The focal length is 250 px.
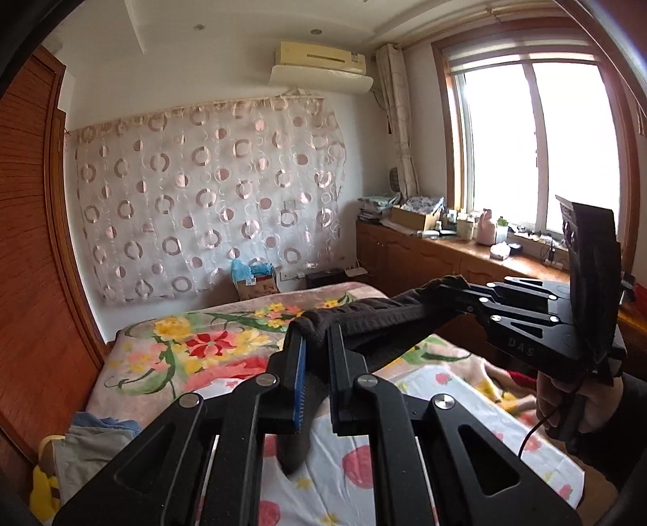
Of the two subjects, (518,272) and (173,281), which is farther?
(173,281)

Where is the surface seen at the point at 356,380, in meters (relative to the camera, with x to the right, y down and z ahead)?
(0.013, 0.034, 0.075)

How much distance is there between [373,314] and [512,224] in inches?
65.13

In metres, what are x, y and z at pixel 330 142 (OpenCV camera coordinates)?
(0.103, -1.020, 1.755)

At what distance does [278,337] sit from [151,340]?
0.587 metres

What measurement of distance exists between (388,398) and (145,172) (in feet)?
6.150

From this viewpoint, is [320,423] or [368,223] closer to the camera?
[320,423]

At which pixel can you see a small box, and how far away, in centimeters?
(257, 281), 170.5 centimeters

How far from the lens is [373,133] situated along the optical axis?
186.6cm

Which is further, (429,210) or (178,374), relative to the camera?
(429,210)

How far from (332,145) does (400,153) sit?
531 millimetres

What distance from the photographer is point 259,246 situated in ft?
5.954

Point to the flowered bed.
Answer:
(210, 348)

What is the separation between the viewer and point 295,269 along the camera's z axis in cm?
197.2

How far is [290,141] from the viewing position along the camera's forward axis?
5.383 feet

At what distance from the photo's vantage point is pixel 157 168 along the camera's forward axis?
1.347 meters

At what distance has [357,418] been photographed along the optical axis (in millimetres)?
64

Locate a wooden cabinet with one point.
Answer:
[437, 259]

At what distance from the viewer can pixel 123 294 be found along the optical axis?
1484 millimetres

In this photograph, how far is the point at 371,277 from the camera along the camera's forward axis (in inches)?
81.41
